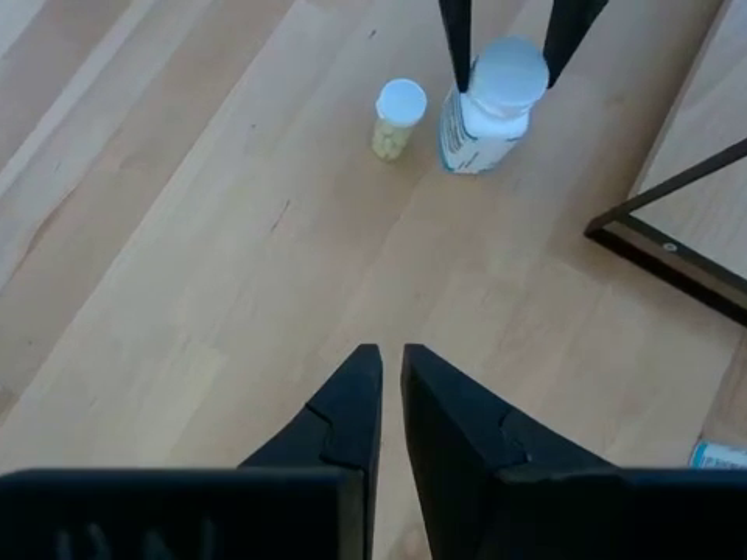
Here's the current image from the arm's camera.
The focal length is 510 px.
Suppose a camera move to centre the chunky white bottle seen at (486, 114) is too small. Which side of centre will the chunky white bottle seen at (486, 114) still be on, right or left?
Right.
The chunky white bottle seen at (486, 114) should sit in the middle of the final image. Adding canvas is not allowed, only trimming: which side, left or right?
Left.
